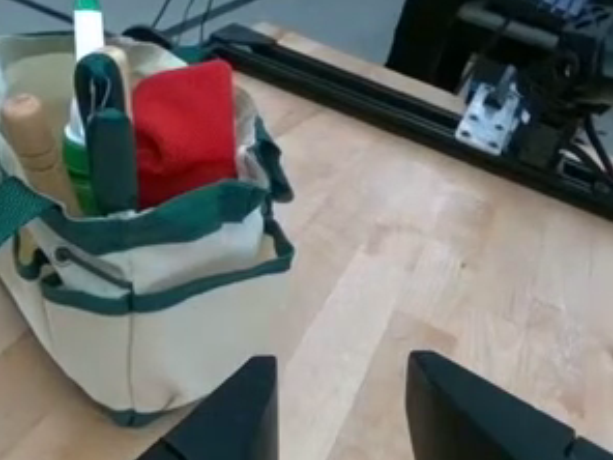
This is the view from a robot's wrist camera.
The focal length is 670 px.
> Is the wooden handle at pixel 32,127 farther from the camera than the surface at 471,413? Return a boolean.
true
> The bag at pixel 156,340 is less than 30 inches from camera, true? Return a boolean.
true
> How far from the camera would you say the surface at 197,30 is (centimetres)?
Its depth is about 321.2 centimetres.
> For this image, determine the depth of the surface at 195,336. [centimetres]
Maybe 31.0 centimetres.
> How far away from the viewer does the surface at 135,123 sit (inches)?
The camera is 12.7 inches from the surface at 135,123.
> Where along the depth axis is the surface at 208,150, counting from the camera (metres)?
Its depth is about 0.330 metres.
